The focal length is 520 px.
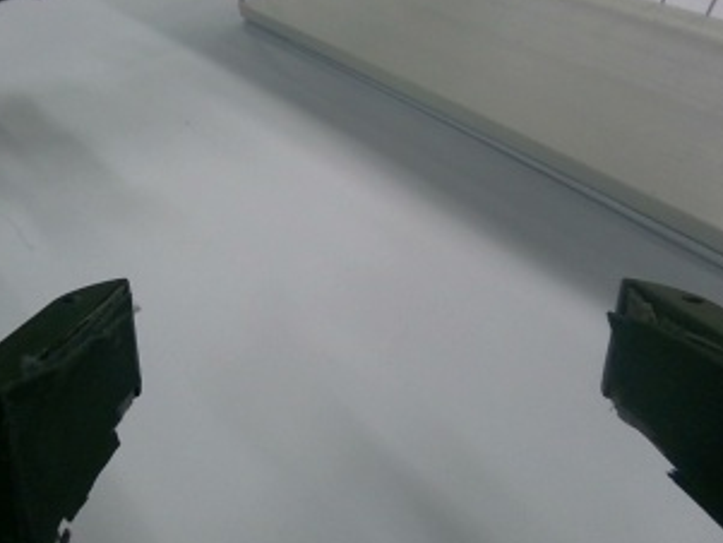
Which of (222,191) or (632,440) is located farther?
(222,191)

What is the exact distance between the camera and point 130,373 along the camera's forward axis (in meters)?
0.082

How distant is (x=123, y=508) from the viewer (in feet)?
0.522

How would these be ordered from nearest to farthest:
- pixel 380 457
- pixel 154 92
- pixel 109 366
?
pixel 109 366, pixel 380 457, pixel 154 92

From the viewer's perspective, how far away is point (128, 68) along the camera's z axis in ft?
1.054

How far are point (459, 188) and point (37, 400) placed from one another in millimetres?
209

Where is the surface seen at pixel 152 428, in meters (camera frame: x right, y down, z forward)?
(-0.072, 0.054, 0.175)

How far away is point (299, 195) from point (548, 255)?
0.112m

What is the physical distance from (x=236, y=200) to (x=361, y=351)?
10.0cm

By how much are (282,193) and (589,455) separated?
16.4 cm

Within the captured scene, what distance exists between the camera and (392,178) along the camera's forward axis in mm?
249

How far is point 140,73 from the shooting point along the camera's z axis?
316 mm

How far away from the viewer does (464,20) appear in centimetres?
30.8

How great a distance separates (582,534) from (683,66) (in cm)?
23.4

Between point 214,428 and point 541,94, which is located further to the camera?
point 541,94

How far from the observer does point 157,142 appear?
0.894ft

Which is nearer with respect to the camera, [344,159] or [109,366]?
[109,366]

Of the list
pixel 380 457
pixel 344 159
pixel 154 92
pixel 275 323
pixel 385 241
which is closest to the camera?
pixel 380 457

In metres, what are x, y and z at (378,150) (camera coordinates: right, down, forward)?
(0.008, -0.061, 0.262)

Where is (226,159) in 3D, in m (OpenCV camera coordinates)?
(-0.069, -0.057, 0.261)

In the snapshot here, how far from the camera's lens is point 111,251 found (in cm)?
22.5

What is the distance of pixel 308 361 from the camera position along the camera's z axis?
19.0 cm

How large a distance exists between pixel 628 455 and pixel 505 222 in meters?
0.102
